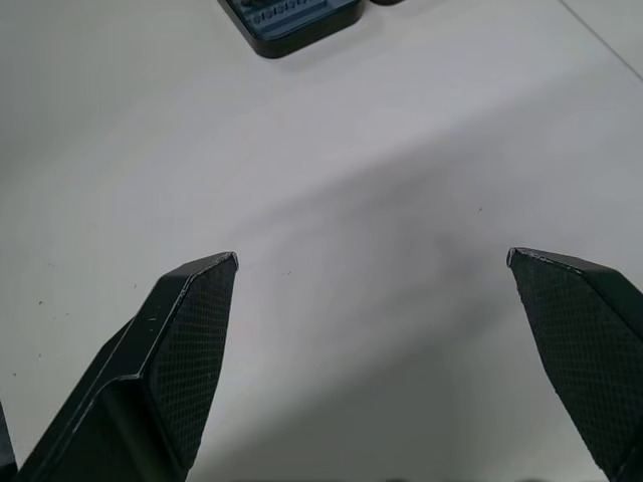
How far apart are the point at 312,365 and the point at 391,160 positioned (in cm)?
10.6

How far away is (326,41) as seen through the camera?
233mm

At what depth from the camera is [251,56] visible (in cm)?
23.1

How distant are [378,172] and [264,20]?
0.12m

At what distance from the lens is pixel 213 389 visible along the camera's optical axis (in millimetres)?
81

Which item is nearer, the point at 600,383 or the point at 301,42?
the point at 600,383

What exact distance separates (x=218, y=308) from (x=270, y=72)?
17.8 cm

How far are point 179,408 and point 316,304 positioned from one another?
4.08 inches

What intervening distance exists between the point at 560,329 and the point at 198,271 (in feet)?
0.25

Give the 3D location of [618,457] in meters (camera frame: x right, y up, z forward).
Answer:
(0.050, -0.036, 0.065)

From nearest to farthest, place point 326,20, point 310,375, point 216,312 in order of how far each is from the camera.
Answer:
point 216,312
point 310,375
point 326,20

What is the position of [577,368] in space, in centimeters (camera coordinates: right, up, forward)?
(5.0, -2.5, 7.6)

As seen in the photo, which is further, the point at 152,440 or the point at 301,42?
the point at 301,42

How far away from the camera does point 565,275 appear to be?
0.08 m

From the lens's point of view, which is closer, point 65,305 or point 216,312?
point 216,312

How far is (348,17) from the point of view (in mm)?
233

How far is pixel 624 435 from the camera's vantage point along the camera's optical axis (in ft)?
0.21

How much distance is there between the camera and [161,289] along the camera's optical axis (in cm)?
7.4

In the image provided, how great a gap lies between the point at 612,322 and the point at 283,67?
0.683 ft

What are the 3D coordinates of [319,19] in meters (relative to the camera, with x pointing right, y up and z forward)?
(0.002, 0.127, 0.226)

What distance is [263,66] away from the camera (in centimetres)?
22.8

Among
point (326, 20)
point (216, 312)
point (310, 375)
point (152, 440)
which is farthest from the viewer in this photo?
point (326, 20)

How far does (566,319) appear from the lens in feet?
0.26
